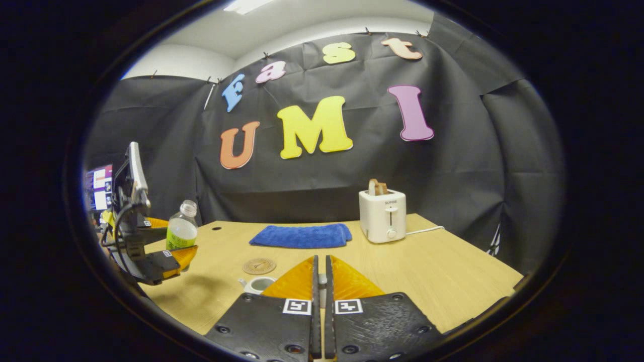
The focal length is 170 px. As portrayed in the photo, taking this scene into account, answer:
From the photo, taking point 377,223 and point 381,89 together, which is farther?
point 381,89

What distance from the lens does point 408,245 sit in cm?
41.8

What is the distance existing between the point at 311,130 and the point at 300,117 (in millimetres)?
106

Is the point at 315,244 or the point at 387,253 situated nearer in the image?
the point at 387,253

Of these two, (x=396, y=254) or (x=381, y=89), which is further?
(x=381, y=89)

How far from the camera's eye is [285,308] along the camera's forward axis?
6.2 cm

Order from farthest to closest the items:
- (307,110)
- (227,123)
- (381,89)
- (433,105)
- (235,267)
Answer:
(227,123)
(307,110)
(381,89)
(433,105)
(235,267)

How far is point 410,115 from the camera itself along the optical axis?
52.1 centimetres

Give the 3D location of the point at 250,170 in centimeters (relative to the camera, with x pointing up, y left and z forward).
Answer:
(16.0, 37.3, 84.1)

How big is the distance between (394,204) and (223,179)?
0.935 meters

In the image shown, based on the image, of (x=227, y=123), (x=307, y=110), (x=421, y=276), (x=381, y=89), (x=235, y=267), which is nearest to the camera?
(x=421, y=276)

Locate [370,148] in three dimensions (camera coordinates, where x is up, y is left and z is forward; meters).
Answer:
(0.224, -0.212, 0.634)

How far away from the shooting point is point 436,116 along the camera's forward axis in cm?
47.4

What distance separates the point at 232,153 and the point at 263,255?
72.0cm

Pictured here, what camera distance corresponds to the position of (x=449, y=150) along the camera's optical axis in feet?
1.601

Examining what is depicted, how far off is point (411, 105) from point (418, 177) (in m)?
0.346

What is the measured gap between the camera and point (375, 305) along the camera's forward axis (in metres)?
0.061

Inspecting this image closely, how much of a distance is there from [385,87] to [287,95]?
0.502m

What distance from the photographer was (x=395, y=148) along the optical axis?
23.46 inches

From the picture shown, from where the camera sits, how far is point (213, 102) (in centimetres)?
89.0

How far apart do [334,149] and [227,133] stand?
0.701 metres

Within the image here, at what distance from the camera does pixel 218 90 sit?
0.873 m

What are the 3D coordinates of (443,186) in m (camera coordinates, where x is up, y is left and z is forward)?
(0.045, -0.508, 0.542)
